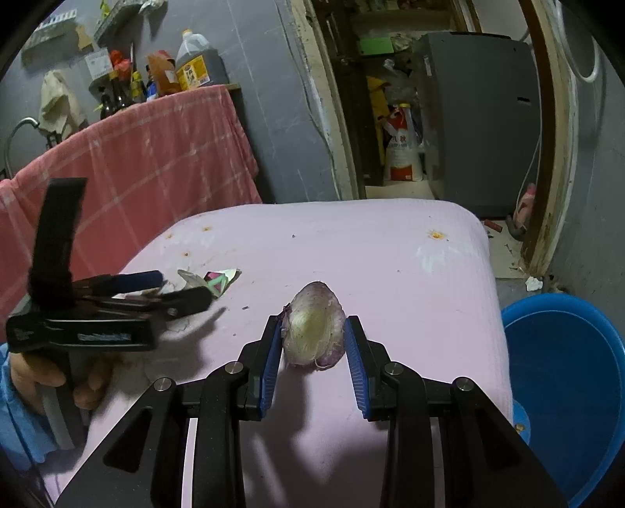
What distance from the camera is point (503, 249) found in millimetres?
753

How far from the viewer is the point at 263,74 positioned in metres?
0.498

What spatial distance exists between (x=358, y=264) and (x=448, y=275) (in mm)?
67

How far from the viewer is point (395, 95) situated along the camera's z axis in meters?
1.166

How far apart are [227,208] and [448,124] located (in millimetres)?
869

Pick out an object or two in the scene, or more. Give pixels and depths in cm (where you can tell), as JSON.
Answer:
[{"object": "pink floral tablecloth", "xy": [391, 250], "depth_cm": 17.8}, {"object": "blue plastic basin", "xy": [566, 391]}, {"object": "onion peel", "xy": [315, 326], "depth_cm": 11.1}, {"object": "pink checked cloth", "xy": [129, 176], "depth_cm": 30.8}]

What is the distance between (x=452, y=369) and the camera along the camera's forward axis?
9.4 cm

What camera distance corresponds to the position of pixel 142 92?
1.700 feet

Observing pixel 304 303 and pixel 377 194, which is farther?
pixel 377 194

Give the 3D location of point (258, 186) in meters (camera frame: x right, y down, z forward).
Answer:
(-0.169, -0.240, 0.748)

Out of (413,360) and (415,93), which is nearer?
(413,360)

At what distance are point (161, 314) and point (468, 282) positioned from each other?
195mm

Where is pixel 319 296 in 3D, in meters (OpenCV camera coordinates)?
(0.005, 0.018, 0.121)

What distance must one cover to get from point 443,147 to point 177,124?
93.0cm

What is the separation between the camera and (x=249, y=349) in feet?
0.299

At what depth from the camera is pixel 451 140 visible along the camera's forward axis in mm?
741

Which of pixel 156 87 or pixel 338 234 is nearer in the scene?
pixel 338 234

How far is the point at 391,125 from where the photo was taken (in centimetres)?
123.5
